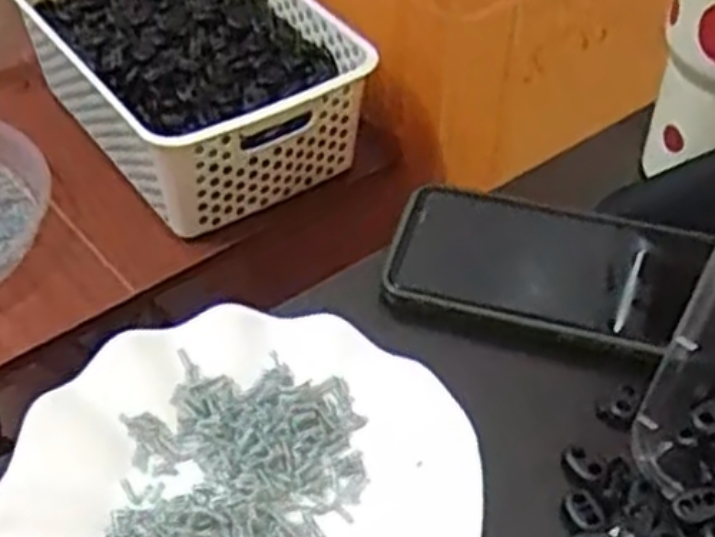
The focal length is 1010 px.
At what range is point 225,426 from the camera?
42.5 cm

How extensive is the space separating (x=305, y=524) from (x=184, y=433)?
67 millimetres

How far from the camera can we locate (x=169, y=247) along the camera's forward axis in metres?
0.835

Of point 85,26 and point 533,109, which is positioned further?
point 85,26

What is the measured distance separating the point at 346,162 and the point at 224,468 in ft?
1.682

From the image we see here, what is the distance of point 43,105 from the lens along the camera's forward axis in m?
0.963

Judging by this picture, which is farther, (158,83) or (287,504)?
(158,83)

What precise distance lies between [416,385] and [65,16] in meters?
0.615

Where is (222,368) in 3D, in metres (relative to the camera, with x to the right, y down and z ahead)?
(-0.060, 0.045, 0.445)

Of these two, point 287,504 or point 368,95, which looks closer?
point 287,504

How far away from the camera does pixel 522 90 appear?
0.759 metres

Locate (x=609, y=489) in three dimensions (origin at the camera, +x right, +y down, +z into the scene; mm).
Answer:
(104, 91, 413)

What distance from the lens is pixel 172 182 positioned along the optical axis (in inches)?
30.86

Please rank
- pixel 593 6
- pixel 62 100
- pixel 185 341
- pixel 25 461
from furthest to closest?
pixel 62 100 → pixel 593 6 → pixel 185 341 → pixel 25 461

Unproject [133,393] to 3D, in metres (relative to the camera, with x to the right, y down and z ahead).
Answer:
(-0.096, 0.054, 0.430)

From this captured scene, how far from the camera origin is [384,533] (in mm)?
393

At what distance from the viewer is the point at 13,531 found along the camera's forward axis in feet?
1.217

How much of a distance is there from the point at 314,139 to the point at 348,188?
0.238ft

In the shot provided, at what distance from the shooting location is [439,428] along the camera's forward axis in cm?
41.3

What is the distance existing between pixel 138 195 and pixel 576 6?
0.385m

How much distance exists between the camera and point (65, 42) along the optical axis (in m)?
0.871

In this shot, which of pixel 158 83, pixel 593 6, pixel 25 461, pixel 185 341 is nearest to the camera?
pixel 25 461

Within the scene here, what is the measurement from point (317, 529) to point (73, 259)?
1.608 ft
